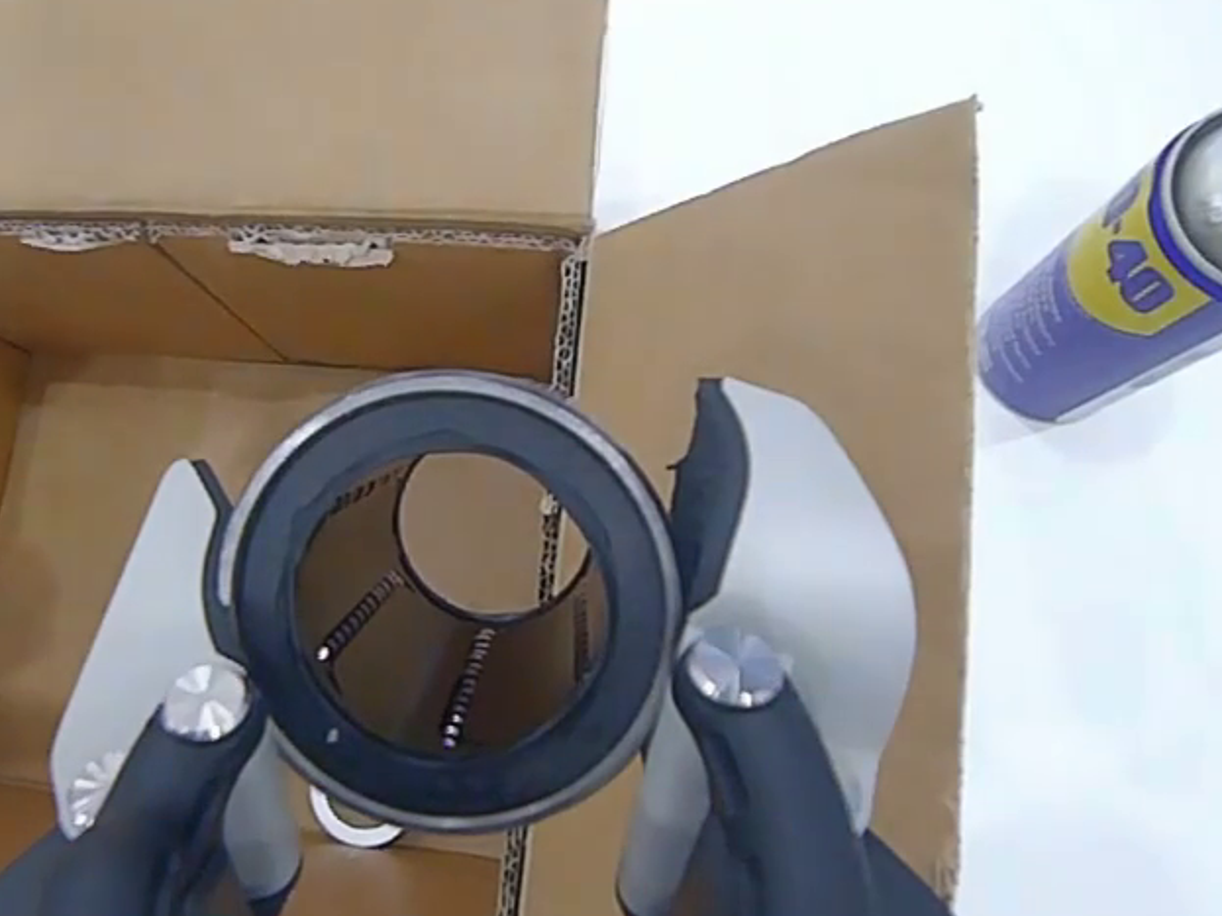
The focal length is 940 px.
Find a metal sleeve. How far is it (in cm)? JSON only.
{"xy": [459, 783], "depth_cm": 9.3}
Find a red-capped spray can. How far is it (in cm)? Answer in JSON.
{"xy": [1126, 263], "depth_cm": 29.6}
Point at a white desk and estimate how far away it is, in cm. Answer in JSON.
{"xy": [1146, 726], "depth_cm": 37.8}
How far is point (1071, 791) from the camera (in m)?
0.379
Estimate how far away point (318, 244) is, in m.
0.310
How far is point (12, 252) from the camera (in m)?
0.336
